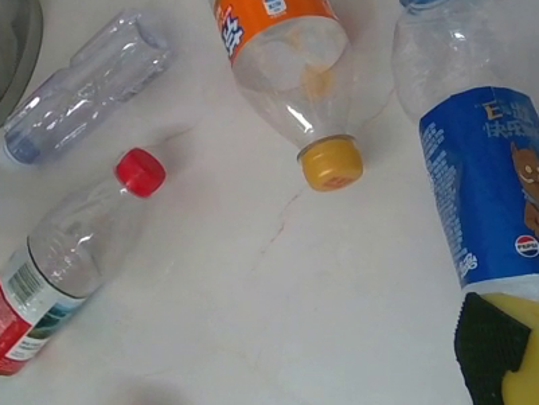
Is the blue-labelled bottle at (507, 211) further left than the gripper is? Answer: Nope
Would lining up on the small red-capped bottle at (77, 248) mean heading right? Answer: Nope
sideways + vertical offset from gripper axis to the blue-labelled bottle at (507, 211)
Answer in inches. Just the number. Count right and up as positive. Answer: [4.6, -1.8]
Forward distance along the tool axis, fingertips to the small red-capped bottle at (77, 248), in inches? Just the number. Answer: 8.6
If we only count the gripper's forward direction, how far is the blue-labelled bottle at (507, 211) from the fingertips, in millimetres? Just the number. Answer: 94
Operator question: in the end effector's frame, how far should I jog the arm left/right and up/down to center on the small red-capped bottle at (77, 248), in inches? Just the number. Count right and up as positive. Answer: [-3.3, -6.6]
